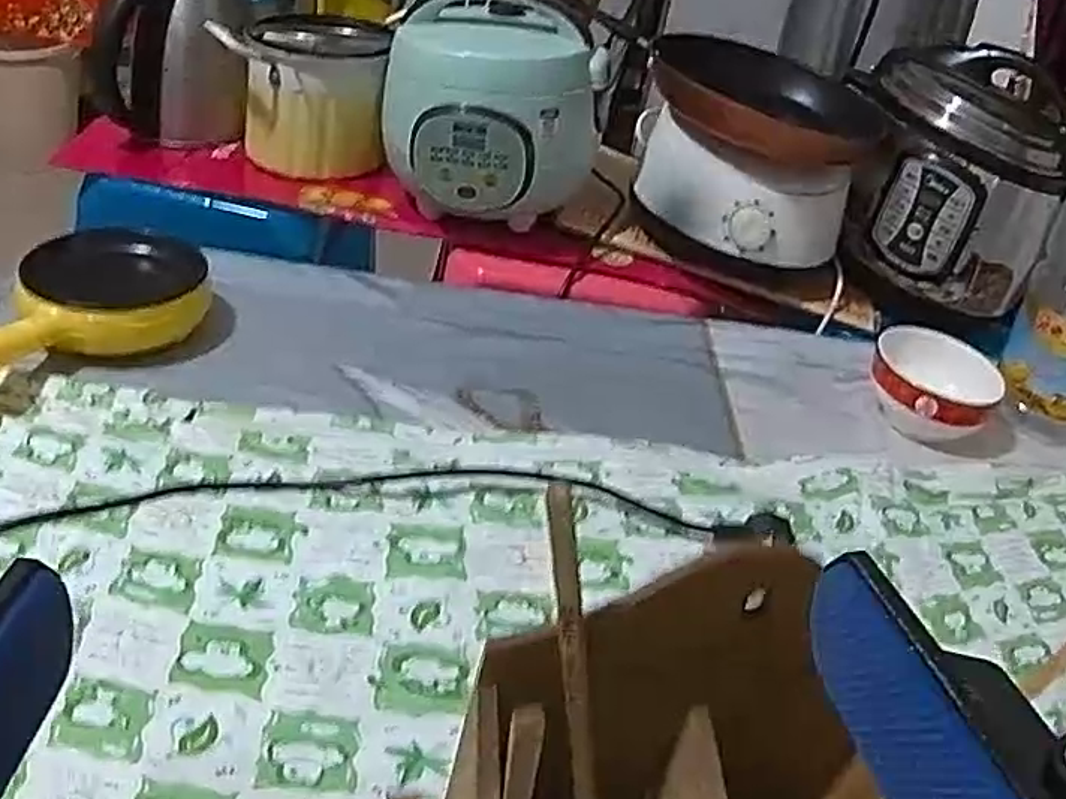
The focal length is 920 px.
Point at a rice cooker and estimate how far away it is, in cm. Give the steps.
Pixel: (494, 83)
Edges: (386, 86), (594, 121)
Size in pixels = sqrt((594 - 386)^2 + (121 - 86)^2) = 211 px
Real size: about 20.1 cm
Depth = focal length * real size / size in pixels = 920 * 20.1 / 211 = 87.6 cm
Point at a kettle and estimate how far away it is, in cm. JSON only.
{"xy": [186, 96], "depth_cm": 96.9}
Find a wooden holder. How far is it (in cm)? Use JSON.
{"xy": [710, 636], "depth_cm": 25.0}
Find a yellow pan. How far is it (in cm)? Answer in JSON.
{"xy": [95, 292], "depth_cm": 64.6}
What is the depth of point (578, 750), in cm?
25.6
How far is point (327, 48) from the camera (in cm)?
89.1
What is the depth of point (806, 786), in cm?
27.5
